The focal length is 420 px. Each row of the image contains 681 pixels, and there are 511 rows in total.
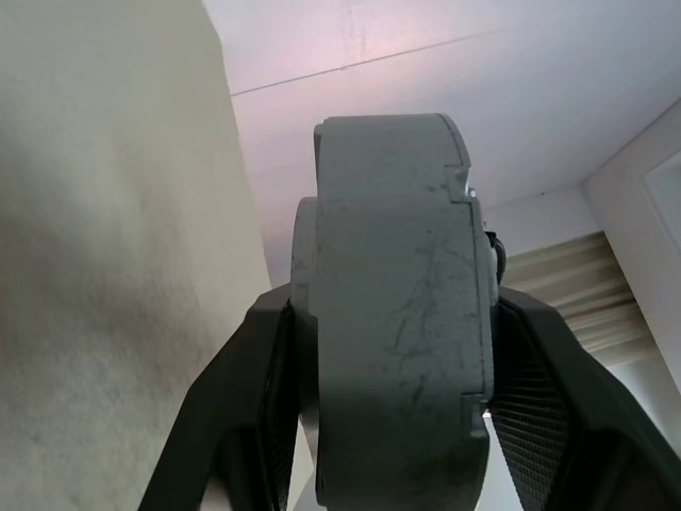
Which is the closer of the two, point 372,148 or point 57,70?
point 372,148

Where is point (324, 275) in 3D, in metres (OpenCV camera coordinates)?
(-0.003, 0.003, 0.073)

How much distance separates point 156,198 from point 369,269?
240 mm

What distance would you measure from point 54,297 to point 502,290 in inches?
5.79

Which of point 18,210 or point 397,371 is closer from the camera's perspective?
point 397,371

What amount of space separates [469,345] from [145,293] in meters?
0.191

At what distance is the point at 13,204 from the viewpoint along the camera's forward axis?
0.465 ft

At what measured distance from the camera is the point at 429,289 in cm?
7.2

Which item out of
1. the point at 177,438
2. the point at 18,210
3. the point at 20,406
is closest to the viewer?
the point at 177,438

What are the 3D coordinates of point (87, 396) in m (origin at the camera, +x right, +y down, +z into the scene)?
(-0.089, 0.049, 0.146)

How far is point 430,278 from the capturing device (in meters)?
0.072

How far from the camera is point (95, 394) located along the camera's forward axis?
5.90 inches

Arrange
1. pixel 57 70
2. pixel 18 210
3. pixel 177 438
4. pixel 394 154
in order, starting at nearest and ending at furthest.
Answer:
pixel 177 438, pixel 394 154, pixel 18 210, pixel 57 70

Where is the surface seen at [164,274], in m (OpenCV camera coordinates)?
(-0.105, 0.009, 0.248)

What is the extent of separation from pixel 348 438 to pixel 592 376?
40 mm

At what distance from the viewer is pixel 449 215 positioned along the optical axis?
7.8 centimetres

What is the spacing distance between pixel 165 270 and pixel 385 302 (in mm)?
212

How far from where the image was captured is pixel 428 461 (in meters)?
0.068

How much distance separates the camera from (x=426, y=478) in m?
0.069

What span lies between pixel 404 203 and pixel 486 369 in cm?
3.3

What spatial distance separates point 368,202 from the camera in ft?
0.263

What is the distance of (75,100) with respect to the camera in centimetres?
20.5
